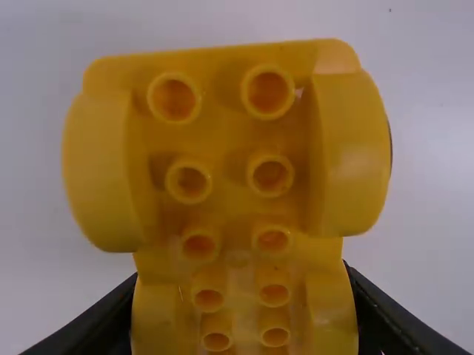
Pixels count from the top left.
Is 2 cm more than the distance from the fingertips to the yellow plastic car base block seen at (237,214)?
nope

